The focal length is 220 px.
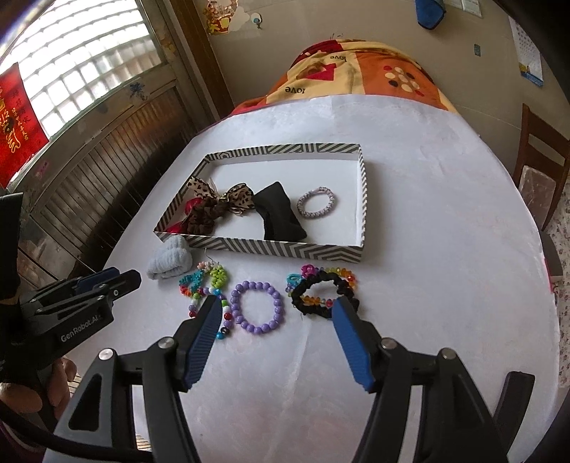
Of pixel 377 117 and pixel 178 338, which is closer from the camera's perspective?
pixel 178 338

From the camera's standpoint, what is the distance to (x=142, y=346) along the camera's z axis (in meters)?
0.254

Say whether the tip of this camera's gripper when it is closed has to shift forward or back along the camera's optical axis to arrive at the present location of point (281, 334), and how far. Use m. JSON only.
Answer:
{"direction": "forward", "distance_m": 0.100}

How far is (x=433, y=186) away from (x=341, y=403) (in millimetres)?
356

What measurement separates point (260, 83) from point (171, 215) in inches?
27.69

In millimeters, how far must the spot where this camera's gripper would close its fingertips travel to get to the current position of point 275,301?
122

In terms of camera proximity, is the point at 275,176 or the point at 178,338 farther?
the point at 275,176

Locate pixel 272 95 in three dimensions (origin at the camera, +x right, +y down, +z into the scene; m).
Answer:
(-0.008, -0.400, 0.493)

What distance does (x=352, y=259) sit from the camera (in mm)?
251

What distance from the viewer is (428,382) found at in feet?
0.181

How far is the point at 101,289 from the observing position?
12.5 centimetres

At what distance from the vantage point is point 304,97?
0.466 metres

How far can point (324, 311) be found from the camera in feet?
0.736

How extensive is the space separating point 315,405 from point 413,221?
270 millimetres

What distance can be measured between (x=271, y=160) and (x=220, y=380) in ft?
1.302

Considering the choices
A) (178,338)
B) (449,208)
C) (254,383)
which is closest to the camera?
(178,338)

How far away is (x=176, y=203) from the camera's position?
1.253 ft

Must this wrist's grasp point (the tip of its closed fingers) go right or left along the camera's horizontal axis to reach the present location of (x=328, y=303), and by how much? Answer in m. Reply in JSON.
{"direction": "right", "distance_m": 0.056}

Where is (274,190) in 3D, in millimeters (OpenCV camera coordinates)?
(-2, -77, 313)

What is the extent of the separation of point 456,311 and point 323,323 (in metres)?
0.168

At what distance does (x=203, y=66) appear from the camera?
0.612 meters

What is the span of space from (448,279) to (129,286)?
0.353 m

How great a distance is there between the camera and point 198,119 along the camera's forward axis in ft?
2.381

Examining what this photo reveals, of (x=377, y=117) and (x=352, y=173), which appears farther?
(x=377, y=117)

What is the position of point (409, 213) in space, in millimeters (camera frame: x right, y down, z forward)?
(198, -45, 279)

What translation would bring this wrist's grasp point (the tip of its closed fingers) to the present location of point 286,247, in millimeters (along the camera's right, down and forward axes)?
(12, -31, 134)

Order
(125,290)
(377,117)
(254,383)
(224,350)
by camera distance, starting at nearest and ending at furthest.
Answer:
(125,290)
(254,383)
(224,350)
(377,117)
